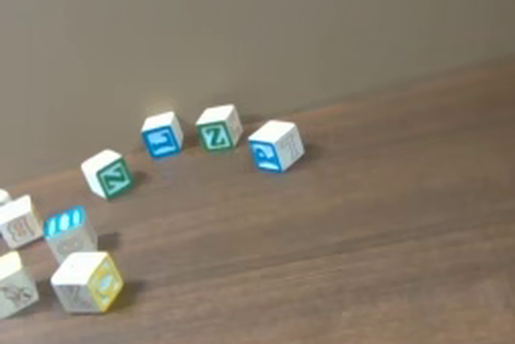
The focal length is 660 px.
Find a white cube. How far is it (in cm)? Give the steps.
Position in the image: (273, 141)
Edges: (255, 157), (299, 135)
Size in the image = √((299 − 255)² + (157 − 135)²) = 49 px
Physical size ≈ 4.0 cm
Distance = focal length × physical size / size in the image = 660 × 4.0 / 49 = 53.9 cm
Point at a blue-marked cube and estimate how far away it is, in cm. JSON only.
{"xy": [161, 131], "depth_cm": 62.0}
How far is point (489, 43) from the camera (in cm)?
60.6
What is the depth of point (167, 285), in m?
0.445
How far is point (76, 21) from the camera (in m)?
0.611
